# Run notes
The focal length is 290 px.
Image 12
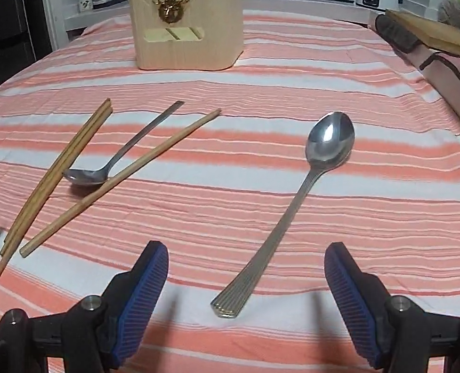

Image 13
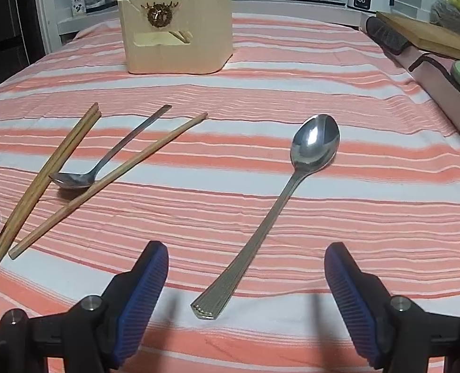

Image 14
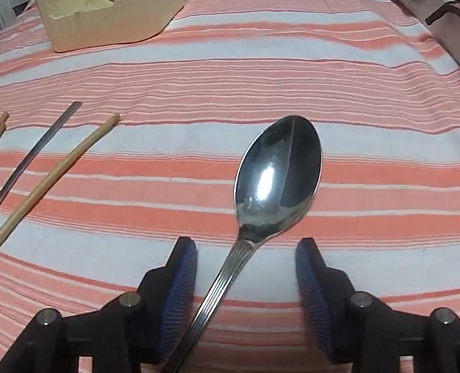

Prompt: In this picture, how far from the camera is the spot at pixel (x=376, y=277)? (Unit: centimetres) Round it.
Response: 11 cm

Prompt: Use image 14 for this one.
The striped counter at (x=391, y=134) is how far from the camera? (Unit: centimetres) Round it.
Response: 16 cm

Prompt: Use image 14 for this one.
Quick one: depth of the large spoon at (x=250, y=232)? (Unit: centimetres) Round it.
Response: 13 cm

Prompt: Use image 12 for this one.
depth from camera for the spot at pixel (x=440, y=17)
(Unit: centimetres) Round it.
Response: 62 cm

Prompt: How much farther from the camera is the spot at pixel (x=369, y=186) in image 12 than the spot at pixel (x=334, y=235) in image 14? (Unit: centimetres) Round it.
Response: 8 cm

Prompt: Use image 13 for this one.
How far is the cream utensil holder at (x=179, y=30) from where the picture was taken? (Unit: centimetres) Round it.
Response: 36 cm

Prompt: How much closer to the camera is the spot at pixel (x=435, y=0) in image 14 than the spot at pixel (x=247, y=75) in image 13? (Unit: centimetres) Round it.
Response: 18 cm

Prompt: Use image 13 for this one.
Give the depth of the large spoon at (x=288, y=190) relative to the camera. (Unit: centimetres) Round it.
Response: 22 cm

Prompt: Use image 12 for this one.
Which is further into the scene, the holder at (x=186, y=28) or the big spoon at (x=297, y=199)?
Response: the holder

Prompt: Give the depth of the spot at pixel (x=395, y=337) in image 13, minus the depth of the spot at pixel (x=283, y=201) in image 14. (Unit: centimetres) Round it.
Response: -6 cm

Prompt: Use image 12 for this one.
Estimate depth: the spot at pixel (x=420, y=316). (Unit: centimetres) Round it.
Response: 6 cm

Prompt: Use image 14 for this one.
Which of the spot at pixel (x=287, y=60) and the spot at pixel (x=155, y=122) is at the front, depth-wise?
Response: the spot at pixel (x=155, y=122)

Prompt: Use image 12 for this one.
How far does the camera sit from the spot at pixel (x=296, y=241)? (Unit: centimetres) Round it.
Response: 18 cm

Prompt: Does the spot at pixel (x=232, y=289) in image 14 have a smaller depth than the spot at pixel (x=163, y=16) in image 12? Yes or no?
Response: yes

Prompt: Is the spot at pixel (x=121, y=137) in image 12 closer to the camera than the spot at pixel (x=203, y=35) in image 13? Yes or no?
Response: yes

